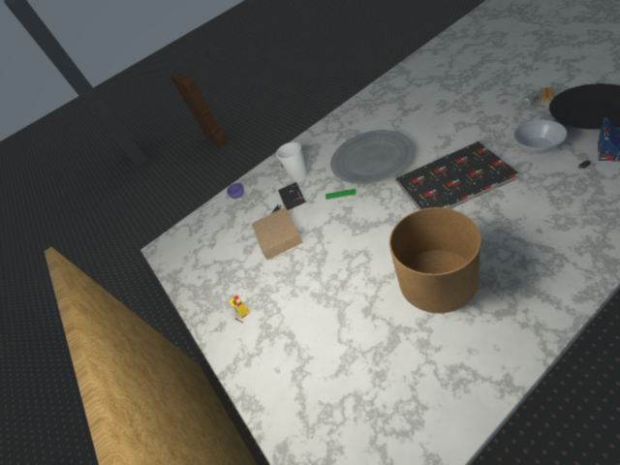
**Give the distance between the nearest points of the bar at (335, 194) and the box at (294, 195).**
5.7 cm

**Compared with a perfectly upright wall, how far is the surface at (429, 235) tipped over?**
1°

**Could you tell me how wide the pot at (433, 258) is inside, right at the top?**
15.1 cm

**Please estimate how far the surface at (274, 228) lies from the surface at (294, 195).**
13.9 cm

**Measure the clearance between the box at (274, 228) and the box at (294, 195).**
2.1 cm

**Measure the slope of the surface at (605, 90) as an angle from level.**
29°

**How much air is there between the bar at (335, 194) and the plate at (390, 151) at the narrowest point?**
1.3 cm

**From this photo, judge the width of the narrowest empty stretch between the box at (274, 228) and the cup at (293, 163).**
12.9 cm

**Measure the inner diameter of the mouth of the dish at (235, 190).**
4.4 cm

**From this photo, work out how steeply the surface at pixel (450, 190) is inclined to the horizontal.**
0°

